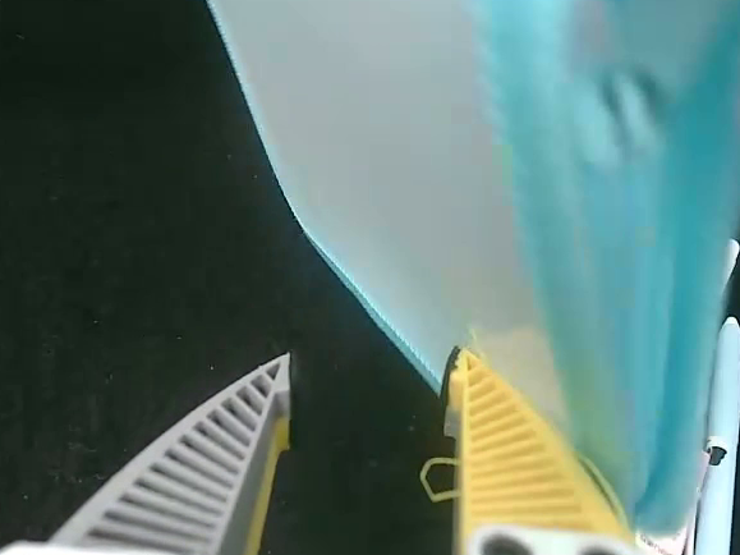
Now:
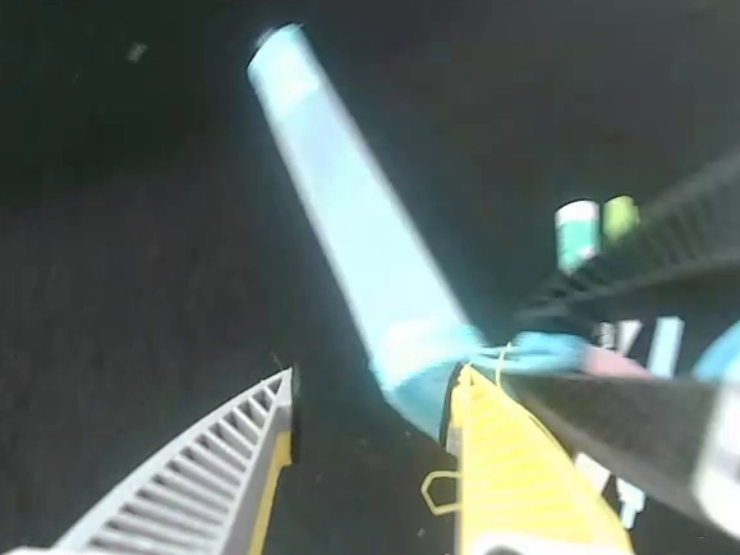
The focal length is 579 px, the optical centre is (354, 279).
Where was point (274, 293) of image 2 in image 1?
[197, 292]
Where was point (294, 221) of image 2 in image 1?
[240, 211]
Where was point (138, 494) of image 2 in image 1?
on the gripper
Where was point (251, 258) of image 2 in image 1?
[173, 246]
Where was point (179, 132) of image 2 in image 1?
[109, 94]
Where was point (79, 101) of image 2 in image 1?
out of view
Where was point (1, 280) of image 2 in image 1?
out of view
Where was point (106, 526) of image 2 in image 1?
on the gripper
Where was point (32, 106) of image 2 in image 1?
out of view
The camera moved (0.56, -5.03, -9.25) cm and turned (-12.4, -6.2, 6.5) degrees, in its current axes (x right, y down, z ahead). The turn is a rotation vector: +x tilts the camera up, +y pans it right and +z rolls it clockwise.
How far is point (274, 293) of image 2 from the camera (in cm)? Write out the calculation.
In image 1: (197, 292)
Lens distortion: small
Corrected for the turn = (197, 292) rotated by (12.4, 6.2, -6.5) degrees = (256, 181)
Disparity in y = 181 − 293 = -112 px
Pixels from centre = 181 − 279 = -98 px
Depth = (focal length × move down − pixels from centre × move ahead) ÷ disparity = (579 × (-5.03) − (-98) × (-9.25)) ÷ (-112) = (-2912.37 − 906.5) ÷ (-112) = -3818.87 ÷ (-112) = 34.1 cm
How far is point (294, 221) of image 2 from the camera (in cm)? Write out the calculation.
In image 1: (240, 211)
Lens distortion: small
Corrected for the turn = (240, 211) rotated by (12.4, 6.2, -6.5) degrees = (286, 91)
Disparity in y = 91 − 221 = -130 px
Pixels from centre = 91 − 279 = -188 px
Depth = (focal length × move down − pixels from centre × move ahead) ÷ disparity = (579 × (-5.03) − (-188) × (-9.25)) ÷ (-130) = (-2912.37 − 1739) ÷ (-130) = -4651.37 ÷ (-130) = 35.8 cm
